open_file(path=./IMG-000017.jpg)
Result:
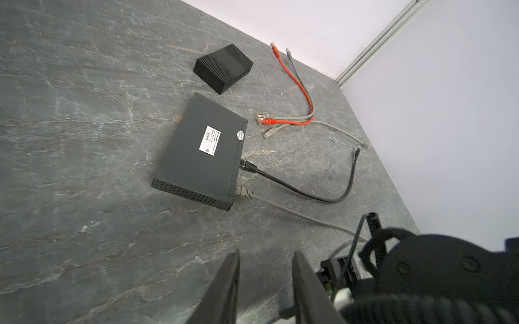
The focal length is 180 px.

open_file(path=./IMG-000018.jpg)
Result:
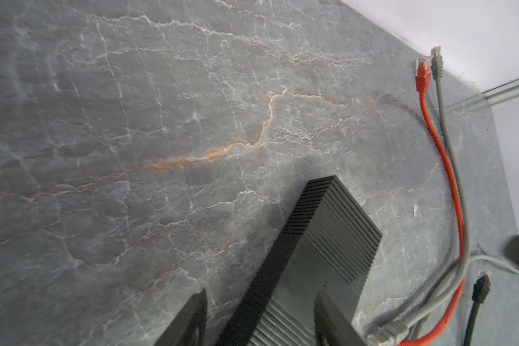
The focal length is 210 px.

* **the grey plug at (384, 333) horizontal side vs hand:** right
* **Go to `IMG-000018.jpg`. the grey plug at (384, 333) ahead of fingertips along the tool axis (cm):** 5
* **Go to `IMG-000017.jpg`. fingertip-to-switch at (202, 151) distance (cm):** 19
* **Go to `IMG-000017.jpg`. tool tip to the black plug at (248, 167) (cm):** 21
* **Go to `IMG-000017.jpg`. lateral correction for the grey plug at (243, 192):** left
